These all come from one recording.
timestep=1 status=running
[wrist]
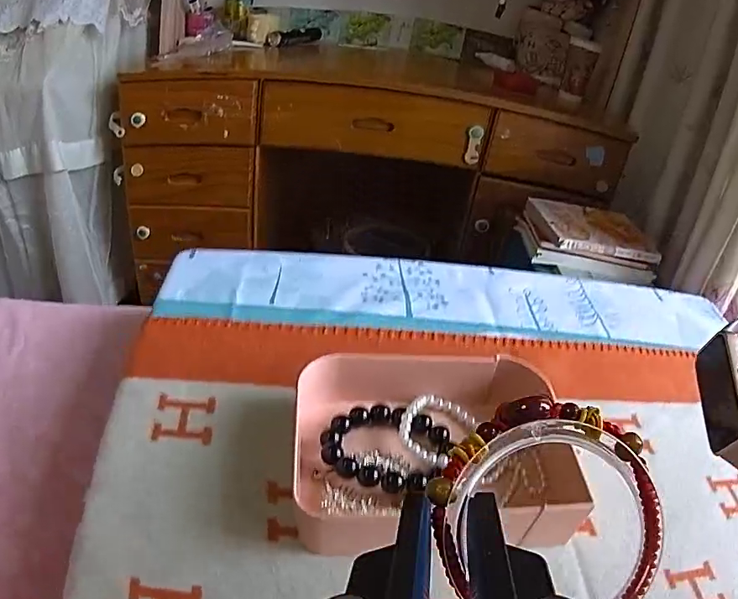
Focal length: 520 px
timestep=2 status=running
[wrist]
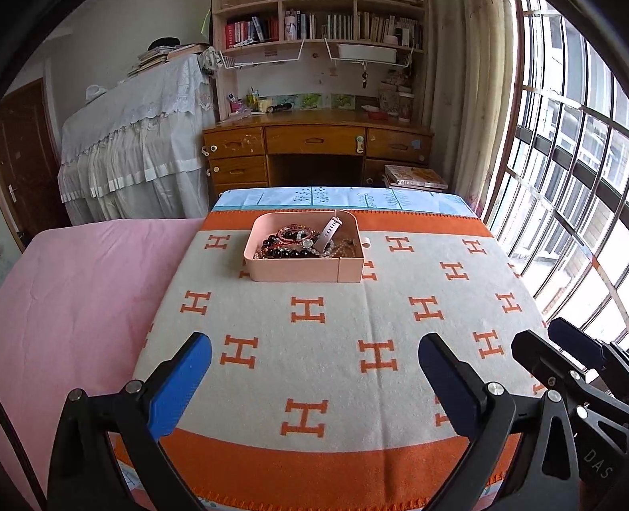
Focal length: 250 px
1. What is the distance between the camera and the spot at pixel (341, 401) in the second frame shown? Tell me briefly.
Around 9.2 inches.
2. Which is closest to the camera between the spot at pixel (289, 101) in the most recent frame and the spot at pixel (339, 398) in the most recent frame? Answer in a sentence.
The spot at pixel (339, 398) in the most recent frame is in front.
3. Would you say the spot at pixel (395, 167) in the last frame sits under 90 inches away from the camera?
Yes.
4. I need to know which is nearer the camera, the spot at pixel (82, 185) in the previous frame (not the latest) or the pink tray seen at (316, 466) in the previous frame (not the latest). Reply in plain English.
Going with the pink tray seen at (316, 466) in the previous frame (not the latest).
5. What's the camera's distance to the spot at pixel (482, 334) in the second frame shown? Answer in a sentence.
The camera is 11.1 inches from the spot at pixel (482, 334) in the second frame shown.
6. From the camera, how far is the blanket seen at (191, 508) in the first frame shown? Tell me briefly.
Around 11.5 inches.
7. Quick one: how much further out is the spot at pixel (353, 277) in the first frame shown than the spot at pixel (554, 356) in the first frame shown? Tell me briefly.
Something like 2.8 inches.
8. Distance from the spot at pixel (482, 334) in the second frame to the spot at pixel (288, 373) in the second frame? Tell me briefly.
approx 10.9 inches
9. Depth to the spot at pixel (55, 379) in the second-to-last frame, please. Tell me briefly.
20.6 inches or so.
